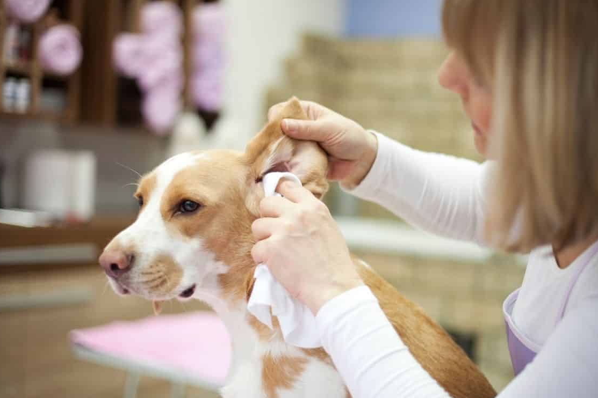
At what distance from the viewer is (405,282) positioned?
386 cm

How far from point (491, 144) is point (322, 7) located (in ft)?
15.1

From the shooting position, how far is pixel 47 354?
7.88 ft

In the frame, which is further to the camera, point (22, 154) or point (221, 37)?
point (221, 37)

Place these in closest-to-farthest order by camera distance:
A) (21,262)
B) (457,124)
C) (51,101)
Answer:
(21,262) < (51,101) < (457,124)

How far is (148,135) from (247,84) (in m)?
1.10

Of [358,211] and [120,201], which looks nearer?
[120,201]

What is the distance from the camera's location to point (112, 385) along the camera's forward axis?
8.55 feet

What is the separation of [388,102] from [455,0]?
4.24 meters

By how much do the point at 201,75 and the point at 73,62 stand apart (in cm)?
96

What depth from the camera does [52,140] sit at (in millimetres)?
2993

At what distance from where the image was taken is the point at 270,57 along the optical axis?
4.53 m

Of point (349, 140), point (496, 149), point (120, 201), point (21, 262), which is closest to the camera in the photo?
point (496, 149)

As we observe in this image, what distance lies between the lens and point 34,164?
271cm

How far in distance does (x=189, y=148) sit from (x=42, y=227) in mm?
1107

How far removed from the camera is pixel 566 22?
21.6 inches

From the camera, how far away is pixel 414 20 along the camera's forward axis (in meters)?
4.77

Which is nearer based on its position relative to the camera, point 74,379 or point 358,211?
point 74,379

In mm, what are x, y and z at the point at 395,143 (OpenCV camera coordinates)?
(157, -91, 1009)

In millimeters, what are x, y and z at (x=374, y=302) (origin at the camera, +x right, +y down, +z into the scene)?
(81, 111, 657)

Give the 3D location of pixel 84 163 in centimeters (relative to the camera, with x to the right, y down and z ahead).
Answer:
(-96, -16, 275)

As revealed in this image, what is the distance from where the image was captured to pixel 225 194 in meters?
0.83

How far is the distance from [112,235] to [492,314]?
7.28 feet
